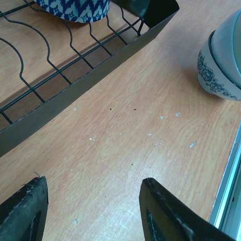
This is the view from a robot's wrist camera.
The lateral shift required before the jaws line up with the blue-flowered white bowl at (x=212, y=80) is 6 inches right.
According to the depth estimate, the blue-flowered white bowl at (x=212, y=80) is 11 inches from the camera.
